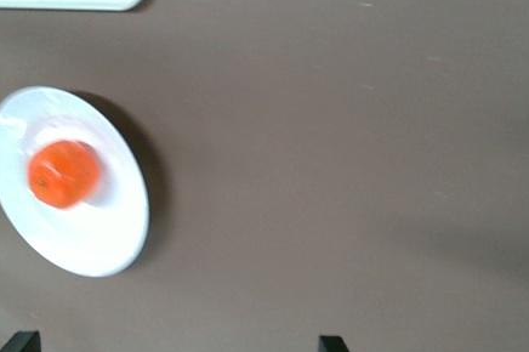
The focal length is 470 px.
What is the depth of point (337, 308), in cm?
46.7
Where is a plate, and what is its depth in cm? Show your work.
Location: (102, 238)
Endpoints: (10, 95), (125, 267)
Size in the image = √((125 − 10)² + (267 − 95)²) = 207 px
Actual size ≈ 23.1 cm
Distance = focal length × actual size / size in the image = 470 × 23.1 / 207 = 52.4 cm
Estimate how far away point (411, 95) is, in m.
0.37
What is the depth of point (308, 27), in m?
0.39
